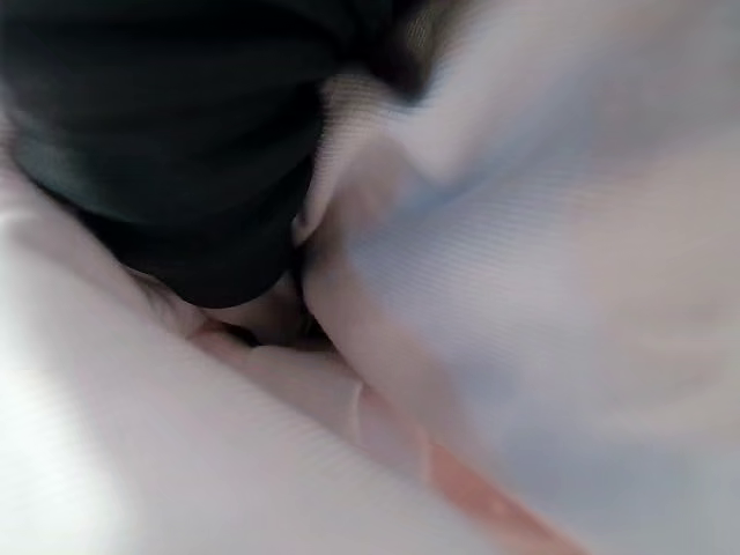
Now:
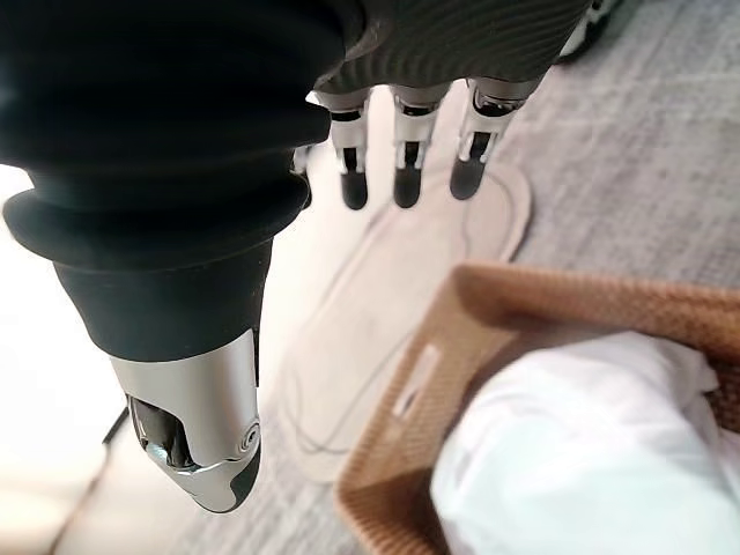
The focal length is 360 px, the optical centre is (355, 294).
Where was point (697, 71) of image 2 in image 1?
out of view
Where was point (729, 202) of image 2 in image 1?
out of view
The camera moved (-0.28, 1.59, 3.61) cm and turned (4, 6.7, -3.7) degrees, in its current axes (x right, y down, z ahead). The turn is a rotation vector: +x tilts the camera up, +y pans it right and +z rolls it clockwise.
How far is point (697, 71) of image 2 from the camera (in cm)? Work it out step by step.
Match in image 1: out of view, so can't triangulate
Estimated depth ≈ 51.5 cm
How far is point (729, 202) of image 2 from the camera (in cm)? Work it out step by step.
Match in image 1: out of view, so can't triangulate
Estimated depth ≈ 42.5 cm
